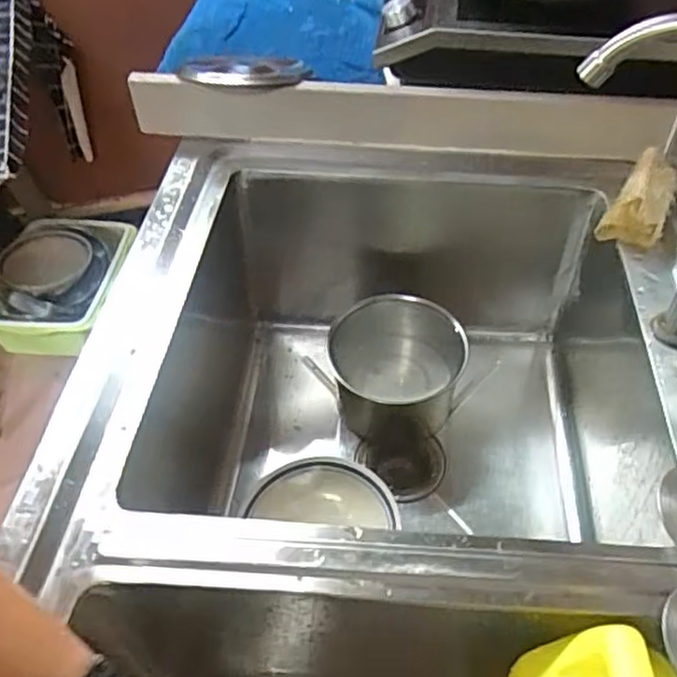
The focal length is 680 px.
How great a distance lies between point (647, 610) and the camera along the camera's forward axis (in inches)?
18.41

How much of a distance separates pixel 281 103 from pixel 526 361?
48.2 cm

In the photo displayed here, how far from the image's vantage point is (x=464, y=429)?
2.948 feet

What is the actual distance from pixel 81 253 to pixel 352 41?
105.1 cm

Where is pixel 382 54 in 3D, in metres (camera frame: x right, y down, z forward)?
(0.052, -0.338, 0.791)

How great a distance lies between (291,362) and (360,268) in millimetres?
184

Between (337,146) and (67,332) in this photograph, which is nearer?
(337,146)

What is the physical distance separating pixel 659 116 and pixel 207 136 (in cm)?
54.0

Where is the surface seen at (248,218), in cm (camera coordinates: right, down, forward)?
(-13.1, -17.9, 100.9)

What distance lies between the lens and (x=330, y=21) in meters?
0.97

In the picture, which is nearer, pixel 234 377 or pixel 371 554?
pixel 371 554

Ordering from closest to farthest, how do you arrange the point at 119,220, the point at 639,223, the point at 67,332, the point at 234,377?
the point at 639,223, the point at 234,377, the point at 67,332, the point at 119,220

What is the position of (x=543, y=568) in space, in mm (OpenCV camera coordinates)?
(148, 166, 488)

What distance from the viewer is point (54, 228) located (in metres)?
1.74

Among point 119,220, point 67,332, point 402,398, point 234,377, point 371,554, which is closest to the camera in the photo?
point 371,554

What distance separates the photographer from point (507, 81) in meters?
0.77

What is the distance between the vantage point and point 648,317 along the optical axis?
2.133 feet

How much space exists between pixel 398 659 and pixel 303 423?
0.34 meters

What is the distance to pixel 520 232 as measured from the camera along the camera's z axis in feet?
2.96

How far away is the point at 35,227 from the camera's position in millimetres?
1751

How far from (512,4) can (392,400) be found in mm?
495

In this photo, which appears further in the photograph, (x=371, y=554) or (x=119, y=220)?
(x=119, y=220)

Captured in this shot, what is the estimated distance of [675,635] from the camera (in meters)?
0.46
